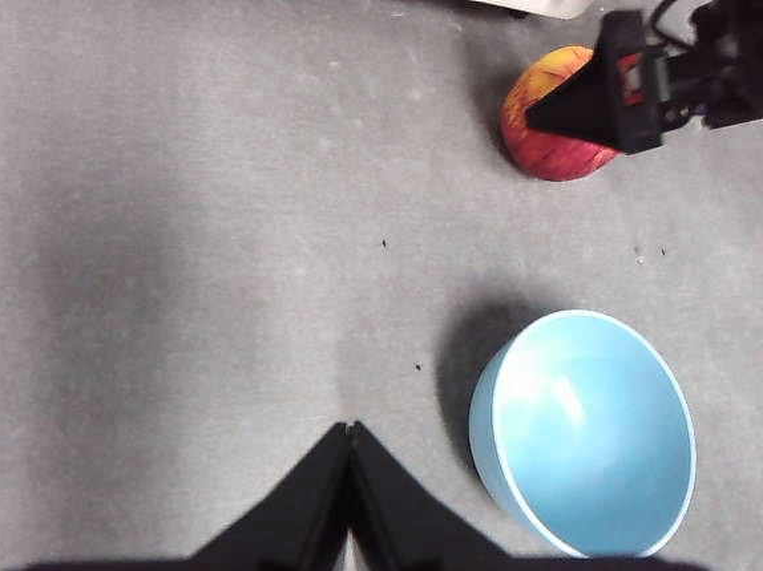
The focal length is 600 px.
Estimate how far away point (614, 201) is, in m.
0.42
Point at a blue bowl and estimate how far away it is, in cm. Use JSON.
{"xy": [584, 438], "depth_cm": 34.4}
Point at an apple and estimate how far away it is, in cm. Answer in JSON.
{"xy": [554, 158], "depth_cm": 36.5}
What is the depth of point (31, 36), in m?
0.30
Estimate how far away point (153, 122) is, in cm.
30.9
